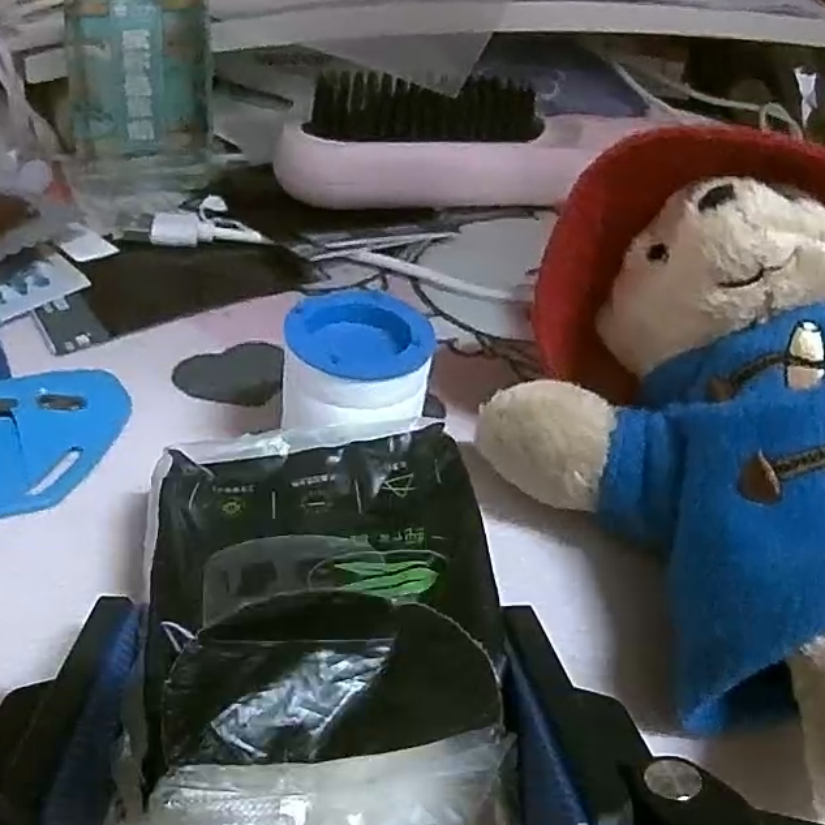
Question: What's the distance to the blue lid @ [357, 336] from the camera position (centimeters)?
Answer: The camera is 15 centimeters from the blue lid @ [357, 336].

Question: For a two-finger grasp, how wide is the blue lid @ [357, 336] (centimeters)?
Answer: I'd estimate 3 centimeters.

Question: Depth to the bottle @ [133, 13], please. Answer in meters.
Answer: Depth: 0.24 meters.

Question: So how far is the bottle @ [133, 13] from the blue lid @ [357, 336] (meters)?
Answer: Estimated: 0.16 meters.

